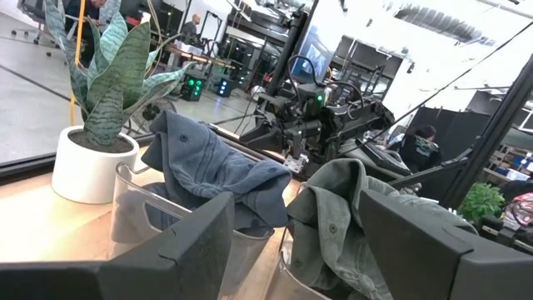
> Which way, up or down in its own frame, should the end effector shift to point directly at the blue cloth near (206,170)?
You'd move down.
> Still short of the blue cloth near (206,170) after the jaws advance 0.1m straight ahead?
Yes.
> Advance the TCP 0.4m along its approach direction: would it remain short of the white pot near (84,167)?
No.
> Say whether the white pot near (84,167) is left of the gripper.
Yes.
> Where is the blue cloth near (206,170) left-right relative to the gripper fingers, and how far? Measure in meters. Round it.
Estimate: 0.08m to the left.
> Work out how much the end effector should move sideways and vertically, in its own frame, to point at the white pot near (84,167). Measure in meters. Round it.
Move the gripper 0.24m to the left and 0.08m down.
